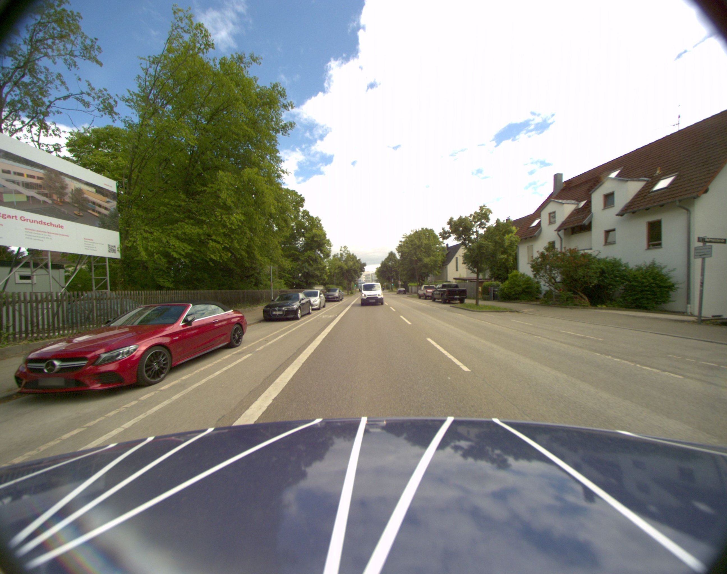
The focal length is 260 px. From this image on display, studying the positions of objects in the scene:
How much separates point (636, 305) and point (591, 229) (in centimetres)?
726

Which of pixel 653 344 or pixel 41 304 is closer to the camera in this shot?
pixel 41 304

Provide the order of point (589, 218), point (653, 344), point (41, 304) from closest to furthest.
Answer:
point (41, 304)
point (653, 344)
point (589, 218)

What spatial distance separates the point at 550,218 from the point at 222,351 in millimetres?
25452

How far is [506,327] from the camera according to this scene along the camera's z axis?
10.0 metres

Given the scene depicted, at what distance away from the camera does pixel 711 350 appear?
6.46 m

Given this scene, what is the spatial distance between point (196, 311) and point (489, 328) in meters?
9.77

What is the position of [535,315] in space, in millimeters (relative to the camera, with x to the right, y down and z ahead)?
(9508, 1411, 14252)

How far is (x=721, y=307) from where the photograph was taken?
43.7ft

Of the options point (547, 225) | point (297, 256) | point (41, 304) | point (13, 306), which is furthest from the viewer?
point (297, 256)

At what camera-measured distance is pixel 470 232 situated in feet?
56.1

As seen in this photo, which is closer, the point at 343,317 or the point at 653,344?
the point at 653,344

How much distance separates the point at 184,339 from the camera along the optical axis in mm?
5289

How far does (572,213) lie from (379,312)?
17.5m

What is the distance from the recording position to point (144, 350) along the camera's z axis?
4.39m

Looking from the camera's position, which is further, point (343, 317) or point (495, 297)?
point (495, 297)

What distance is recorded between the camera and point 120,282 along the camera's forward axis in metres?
12.0

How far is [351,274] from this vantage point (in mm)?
56781

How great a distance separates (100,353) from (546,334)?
37.1 ft

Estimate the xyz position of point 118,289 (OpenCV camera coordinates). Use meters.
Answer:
(-13.74, -0.05, 14.25)

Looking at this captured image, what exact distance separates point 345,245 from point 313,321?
4428cm

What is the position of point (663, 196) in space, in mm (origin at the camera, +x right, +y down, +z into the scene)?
(16383, -5098, 14015)

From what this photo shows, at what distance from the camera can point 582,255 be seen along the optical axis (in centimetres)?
1489
